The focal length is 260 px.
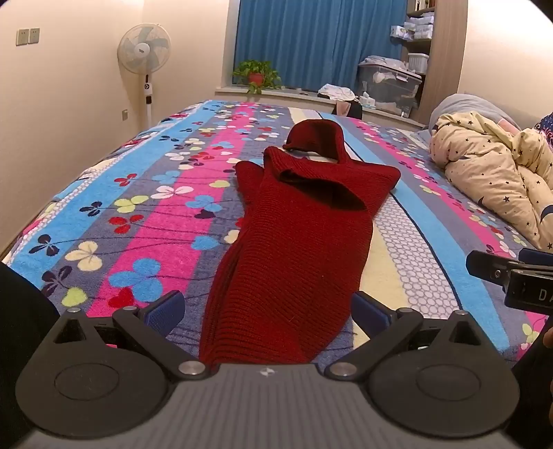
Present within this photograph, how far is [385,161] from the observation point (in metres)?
0.91

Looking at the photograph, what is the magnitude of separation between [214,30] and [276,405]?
7.786ft

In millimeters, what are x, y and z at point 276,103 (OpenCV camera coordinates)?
(61, -1103, 2022)

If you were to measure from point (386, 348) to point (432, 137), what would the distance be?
115.8 cm

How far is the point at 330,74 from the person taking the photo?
7.703ft

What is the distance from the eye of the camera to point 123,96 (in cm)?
167.1

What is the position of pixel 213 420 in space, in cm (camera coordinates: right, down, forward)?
(-1.2, 3.9, 4.2)

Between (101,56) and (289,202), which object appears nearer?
(289,202)

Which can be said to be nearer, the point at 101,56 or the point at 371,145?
the point at 371,145

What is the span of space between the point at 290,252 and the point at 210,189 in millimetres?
281

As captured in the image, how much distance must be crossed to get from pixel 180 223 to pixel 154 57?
1.88 meters

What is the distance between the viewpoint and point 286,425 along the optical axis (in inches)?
1.65

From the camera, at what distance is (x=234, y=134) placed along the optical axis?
0.90 m

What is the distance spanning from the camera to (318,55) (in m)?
2.24

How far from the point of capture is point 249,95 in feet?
6.51

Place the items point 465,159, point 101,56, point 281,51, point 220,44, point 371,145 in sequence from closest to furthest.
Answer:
point 465,159 < point 371,145 < point 101,56 < point 220,44 < point 281,51

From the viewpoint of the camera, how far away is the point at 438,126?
0.86m
